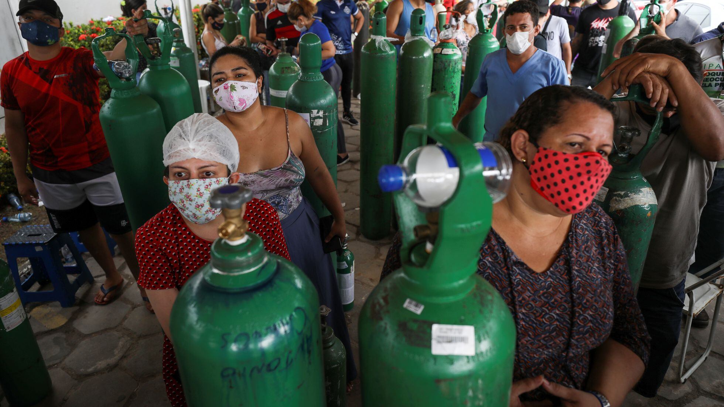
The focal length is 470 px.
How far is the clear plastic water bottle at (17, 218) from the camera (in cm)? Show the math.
Edges: (2, 218), (32, 216)
Actual size: about 28.7 cm
Size in pixels = sqrt((32 - 2)^2 + (218 - 216)^2) = 30 px
Distance from the camera = focal length * actual size / size in pixels = 470 * 28.7 / 30 = 449.6 cm
